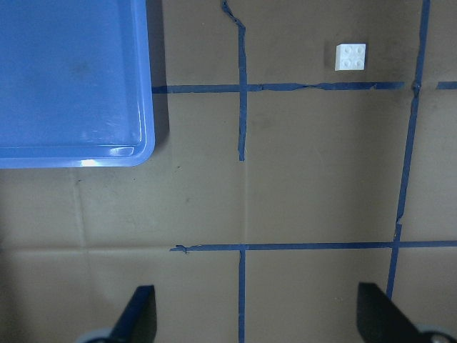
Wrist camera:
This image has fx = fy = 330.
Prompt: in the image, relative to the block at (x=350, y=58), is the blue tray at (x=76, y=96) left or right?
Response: Left

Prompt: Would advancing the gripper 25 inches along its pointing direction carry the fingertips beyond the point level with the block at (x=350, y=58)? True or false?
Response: True

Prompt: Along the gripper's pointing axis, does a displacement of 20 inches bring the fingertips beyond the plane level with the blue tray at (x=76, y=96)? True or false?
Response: True

